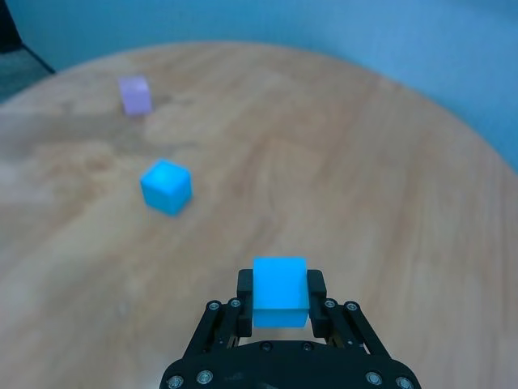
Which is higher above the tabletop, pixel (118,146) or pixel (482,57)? Pixel (482,57) is higher.
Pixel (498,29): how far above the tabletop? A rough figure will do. Its height is 4 inches.
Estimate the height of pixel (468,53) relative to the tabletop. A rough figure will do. It's 3 inches up.
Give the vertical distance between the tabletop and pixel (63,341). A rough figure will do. It's 0 inches up.
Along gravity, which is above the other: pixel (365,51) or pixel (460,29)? Pixel (460,29) is higher.
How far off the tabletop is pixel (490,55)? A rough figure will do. Its height is 3 inches.
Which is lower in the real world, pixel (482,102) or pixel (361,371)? It's pixel (482,102).
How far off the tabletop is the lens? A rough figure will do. It's 9 inches up.
